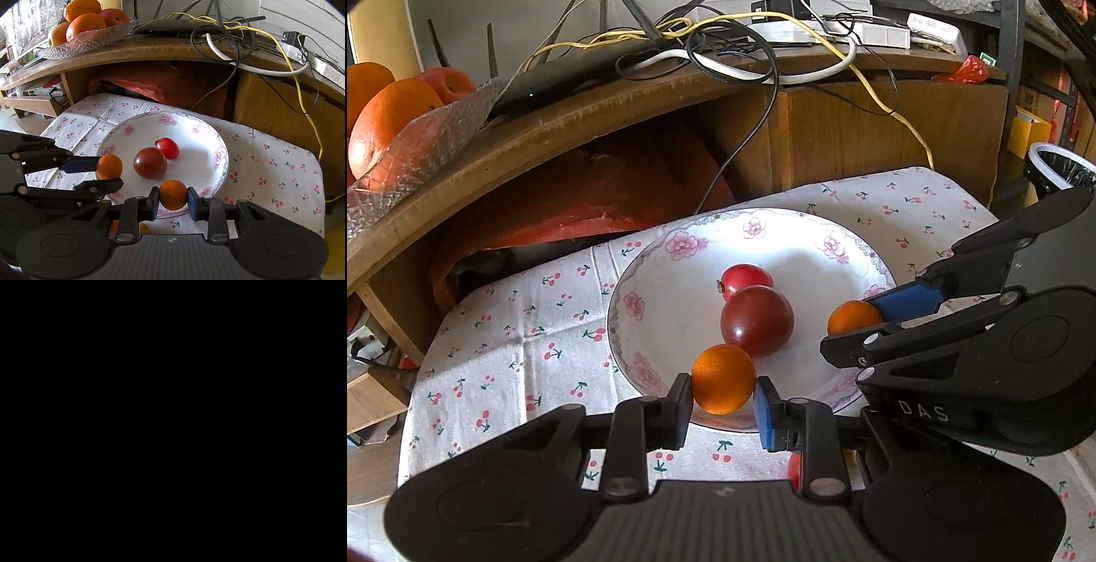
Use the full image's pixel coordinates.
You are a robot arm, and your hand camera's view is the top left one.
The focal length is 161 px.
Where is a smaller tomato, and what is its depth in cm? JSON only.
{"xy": [167, 148], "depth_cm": 21.9}
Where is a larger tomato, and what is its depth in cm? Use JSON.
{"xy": [150, 163], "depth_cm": 19.1}
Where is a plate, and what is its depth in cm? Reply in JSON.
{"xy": [217, 137], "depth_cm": 22.6}
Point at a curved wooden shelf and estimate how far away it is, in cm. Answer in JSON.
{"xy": [151, 51], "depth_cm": 21.1}
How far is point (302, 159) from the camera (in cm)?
21.6
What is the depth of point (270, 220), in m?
0.062
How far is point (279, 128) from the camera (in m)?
0.246
